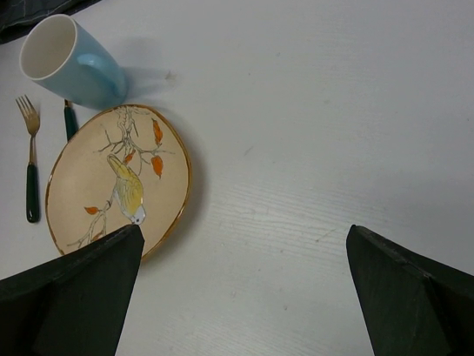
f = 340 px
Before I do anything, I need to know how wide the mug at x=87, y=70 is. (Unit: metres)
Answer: Approximately 0.074 metres.
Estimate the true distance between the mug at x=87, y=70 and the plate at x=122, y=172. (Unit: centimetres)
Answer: Approximately 12.0 centimetres.
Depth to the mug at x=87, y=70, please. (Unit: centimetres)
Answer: Approximately 37.1 centimetres.
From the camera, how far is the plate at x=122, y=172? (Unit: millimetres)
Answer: Approximately 408 millimetres.
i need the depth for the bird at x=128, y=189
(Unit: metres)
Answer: Approximately 0.399 metres.
